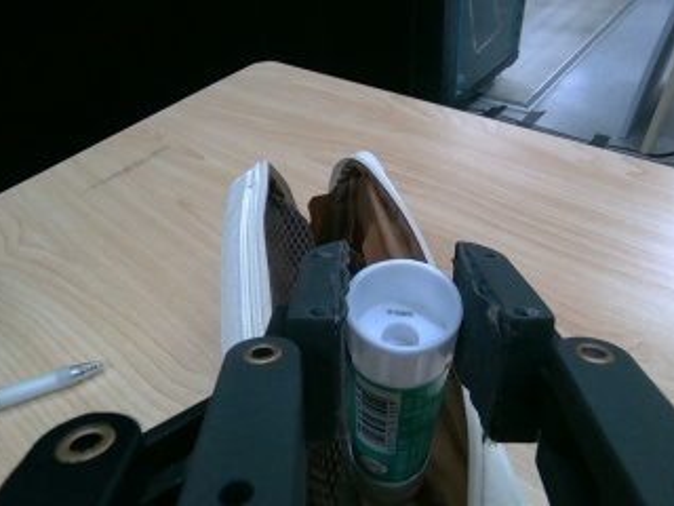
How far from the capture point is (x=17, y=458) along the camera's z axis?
247 millimetres

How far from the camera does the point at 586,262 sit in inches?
11.33

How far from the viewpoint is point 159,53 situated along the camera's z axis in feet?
3.616

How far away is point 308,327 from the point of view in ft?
0.245

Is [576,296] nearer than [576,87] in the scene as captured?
Yes

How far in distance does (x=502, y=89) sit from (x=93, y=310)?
5.903ft

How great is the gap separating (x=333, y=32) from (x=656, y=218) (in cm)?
128.6

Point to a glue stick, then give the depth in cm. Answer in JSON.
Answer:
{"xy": [399, 388], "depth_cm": 9.3}

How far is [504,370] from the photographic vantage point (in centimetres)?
7.4

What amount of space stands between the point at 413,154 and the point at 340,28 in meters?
1.146

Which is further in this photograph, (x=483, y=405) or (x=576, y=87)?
(x=576, y=87)

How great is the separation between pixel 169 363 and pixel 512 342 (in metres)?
0.246

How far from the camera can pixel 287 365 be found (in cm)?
6.8

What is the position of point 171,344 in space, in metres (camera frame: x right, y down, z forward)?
(-0.101, 0.056, 0.287)

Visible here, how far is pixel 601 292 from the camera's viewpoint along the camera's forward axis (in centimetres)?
27.0

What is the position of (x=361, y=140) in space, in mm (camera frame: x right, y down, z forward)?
(23, -106, 429)

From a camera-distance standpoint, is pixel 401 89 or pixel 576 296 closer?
pixel 576 296

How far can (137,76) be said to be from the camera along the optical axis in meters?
1.076
